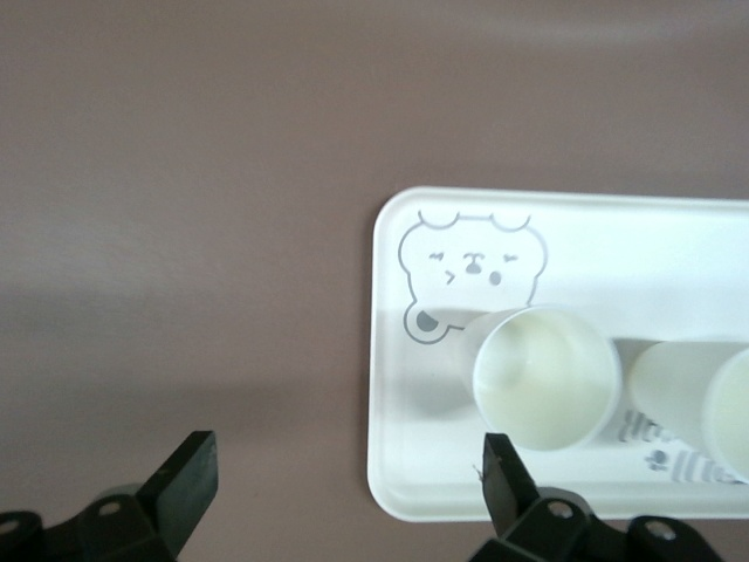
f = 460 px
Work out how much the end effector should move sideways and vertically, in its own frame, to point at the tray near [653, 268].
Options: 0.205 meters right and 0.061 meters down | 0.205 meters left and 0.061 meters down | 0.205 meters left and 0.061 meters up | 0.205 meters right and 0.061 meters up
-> 0.205 meters right and 0.061 meters up
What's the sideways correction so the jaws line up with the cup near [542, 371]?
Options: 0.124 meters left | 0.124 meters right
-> 0.124 meters right
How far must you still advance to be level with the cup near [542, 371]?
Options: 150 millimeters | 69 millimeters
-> 150 millimeters
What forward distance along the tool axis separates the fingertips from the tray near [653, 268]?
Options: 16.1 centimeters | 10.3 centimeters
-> 16.1 centimeters
